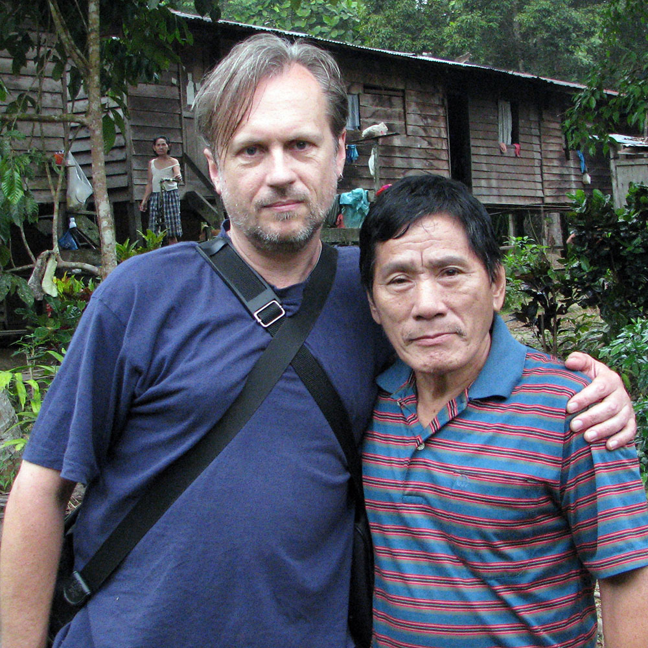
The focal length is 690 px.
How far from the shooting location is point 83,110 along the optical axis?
11.3 m

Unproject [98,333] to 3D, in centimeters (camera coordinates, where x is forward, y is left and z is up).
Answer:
(171, 56, -2)

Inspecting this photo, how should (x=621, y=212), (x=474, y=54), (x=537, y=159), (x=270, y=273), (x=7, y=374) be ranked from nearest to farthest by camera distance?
(x=270, y=273) → (x=7, y=374) → (x=621, y=212) → (x=537, y=159) → (x=474, y=54)

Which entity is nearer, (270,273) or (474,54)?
(270,273)

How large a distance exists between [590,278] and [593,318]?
1.72 m

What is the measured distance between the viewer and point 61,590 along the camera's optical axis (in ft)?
6.01

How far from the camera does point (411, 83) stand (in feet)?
53.8

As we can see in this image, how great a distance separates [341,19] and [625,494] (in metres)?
30.8

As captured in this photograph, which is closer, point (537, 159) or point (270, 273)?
point (270, 273)

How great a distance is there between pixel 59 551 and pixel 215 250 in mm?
908

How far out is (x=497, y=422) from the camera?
167 cm

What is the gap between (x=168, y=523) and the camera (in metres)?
1.69

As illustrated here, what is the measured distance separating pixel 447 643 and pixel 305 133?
1359mm

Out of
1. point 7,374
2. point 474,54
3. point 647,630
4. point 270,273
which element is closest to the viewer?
point 647,630

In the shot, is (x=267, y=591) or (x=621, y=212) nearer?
(x=267, y=591)

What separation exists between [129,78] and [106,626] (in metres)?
4.36

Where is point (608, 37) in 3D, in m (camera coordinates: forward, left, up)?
(7.86, -3.25, 3.27)

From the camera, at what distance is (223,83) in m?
1.95

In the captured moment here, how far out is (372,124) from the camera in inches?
616

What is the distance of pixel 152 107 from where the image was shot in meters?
11.8

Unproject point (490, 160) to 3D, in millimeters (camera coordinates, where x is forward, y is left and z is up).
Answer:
(18312, -4432, 4345)

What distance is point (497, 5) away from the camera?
28.3 metres

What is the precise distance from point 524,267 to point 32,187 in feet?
24.3
